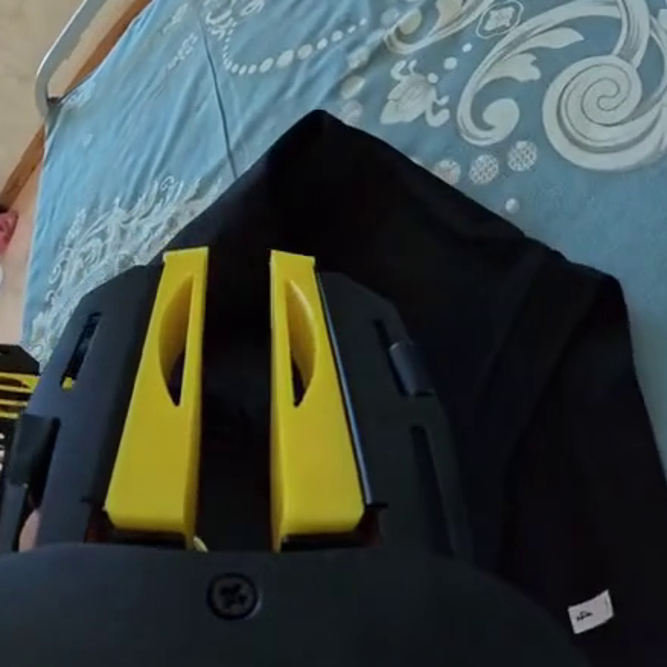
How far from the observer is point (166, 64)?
548 mm

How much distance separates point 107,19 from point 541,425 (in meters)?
3.836

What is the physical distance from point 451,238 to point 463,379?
0.082 metres

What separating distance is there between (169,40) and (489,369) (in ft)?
2.302

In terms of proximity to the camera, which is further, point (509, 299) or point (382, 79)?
point (382, 79)

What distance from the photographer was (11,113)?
279.7 centimetres

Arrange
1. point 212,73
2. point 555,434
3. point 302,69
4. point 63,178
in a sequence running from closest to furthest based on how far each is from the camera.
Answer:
point 555,434 → point 302,69 → point 212,73 → point 63,178

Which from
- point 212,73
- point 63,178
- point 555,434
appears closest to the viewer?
point 555,434

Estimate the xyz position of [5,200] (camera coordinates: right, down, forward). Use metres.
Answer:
(-3.455, -1.348, 3.473)

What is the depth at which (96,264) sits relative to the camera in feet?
1.665

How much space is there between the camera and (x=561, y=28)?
22.5 cm

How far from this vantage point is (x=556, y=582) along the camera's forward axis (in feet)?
0.597

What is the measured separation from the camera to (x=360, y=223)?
278mm

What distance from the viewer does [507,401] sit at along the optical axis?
21.4cm

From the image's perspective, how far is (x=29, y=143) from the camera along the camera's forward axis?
10.208 ft

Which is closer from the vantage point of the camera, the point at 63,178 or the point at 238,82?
the point at 238,82

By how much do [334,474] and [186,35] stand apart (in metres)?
0.705

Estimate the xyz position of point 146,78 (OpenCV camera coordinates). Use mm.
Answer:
(-297, -422, 576)

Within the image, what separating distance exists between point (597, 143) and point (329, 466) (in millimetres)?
242

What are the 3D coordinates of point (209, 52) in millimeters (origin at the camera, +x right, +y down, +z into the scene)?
(-154, -377, 477)

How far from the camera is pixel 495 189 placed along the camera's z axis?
0.800 ft

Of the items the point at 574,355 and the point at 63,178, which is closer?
the point at 574,355

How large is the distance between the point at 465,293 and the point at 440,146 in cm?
10.6
